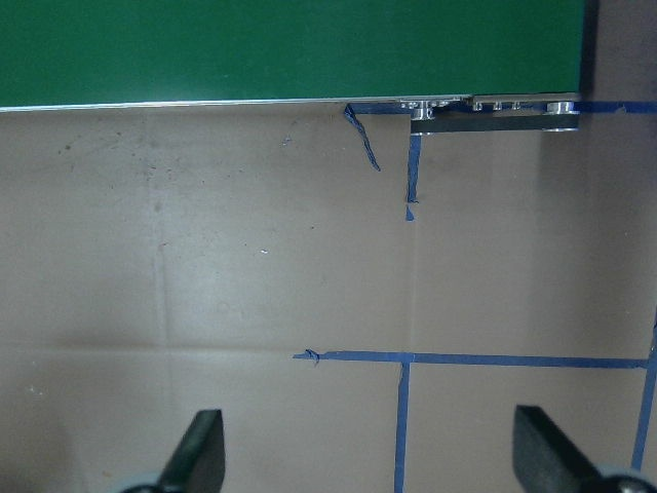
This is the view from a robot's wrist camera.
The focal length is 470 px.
Q1. Find the depth of the spot at pixel (130, 111).
A: 0.864 m B: 0.439 m C: 0.223 m
A1. B

Q2. I want to know how far the spot at pixel (82, 60) is from the camera.
A: 0.188 m B: 0.363 m
A2. B

Q3. More than 0.2 m between the camera and the spot at pixel (495, 350)?
A: No B: Yes
A3. B

Q4. Depth reading at the spot at pixel (81, 128)?
A: 0.840 m B: 1.587 m C: 0.445 m D: 2.998 m
A4. C

